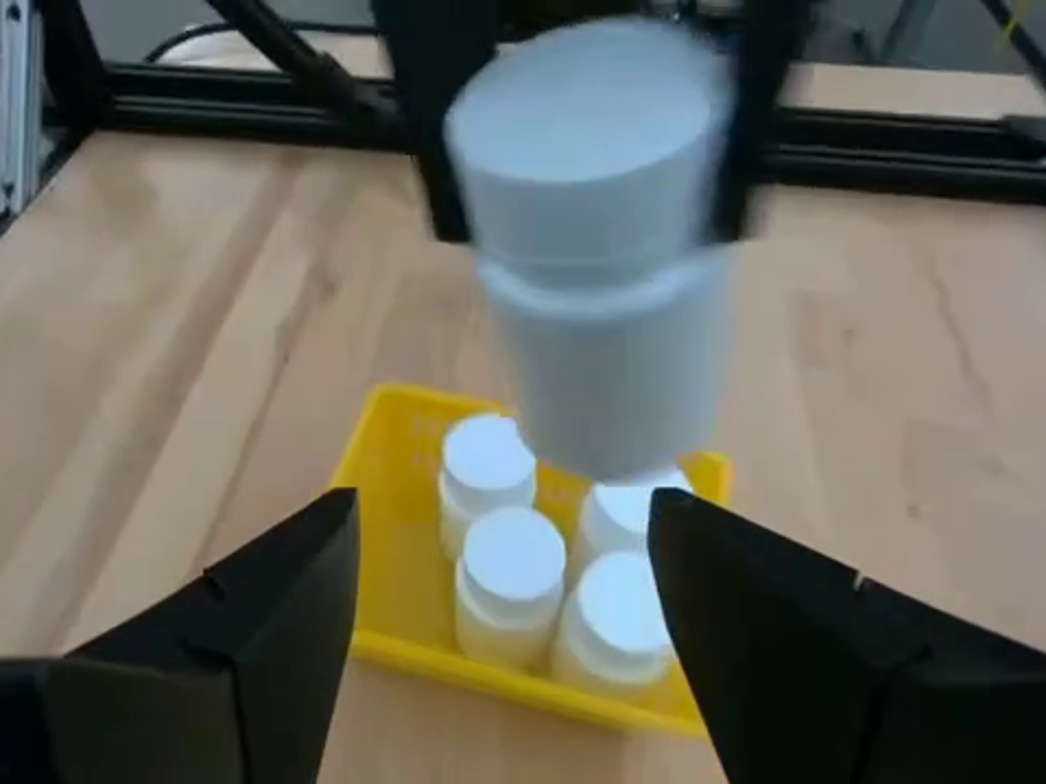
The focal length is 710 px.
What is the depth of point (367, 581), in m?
0.314
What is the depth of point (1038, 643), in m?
0.290
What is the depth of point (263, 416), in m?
0.374
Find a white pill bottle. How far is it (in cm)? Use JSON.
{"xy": [588, 119], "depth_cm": 9.4}
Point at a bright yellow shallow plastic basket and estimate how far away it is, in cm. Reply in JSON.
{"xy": [422, 579], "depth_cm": 31.5}
